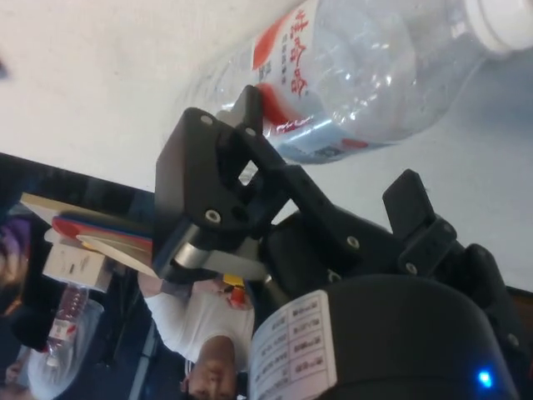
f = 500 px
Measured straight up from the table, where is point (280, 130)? roughly 6.7 centimeters
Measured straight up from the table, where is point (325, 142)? roughly 7.3 centimeters
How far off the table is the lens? roughly 16.5 centimeters
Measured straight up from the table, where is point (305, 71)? roughly 5.5 centimeters
